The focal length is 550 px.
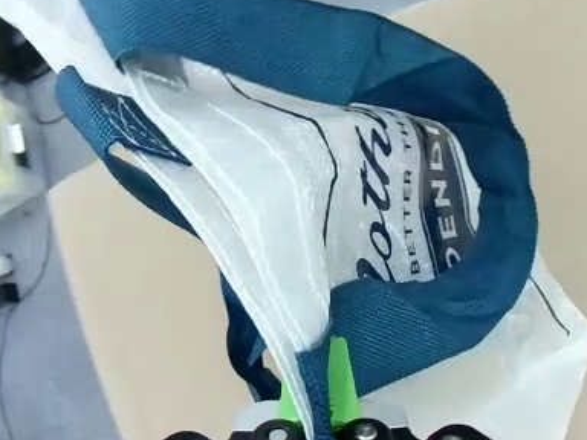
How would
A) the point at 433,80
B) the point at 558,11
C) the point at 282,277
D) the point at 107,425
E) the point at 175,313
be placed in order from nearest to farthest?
1. the point at 282,277
2. the point at 433,80
3. the point at 558,11
4. the point at 175,313
5. the point at 107,425

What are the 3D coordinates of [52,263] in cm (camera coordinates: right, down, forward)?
(-79.7, 14.6, 171.6)

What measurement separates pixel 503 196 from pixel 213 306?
36.5cm

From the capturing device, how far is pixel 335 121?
169 mm

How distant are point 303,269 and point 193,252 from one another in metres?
0.425

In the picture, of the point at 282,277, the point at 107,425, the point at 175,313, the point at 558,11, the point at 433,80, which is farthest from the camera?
the point at 107,425

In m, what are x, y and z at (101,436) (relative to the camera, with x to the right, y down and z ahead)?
(-0.619, 0.689, 1.613)

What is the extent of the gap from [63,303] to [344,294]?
67.76 inches

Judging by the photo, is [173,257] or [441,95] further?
[173,257]

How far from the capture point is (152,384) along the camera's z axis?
54.6 centimetres

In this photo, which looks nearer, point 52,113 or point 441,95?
point 441,95

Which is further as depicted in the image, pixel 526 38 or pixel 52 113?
pixel 52 113

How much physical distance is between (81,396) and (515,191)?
1723mm

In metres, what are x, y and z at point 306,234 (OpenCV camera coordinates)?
(0.003, 0.004, 0.137)

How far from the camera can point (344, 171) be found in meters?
0.170

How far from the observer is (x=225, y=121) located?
13.4 cm

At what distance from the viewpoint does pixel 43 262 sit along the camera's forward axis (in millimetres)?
1730

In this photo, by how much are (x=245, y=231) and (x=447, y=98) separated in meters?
0.123

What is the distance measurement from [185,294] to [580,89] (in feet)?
1.396

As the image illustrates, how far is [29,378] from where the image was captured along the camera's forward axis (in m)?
1.722

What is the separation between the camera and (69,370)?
5.472 ft

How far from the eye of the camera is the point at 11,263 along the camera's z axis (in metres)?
1.750

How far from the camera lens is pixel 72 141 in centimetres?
172.0
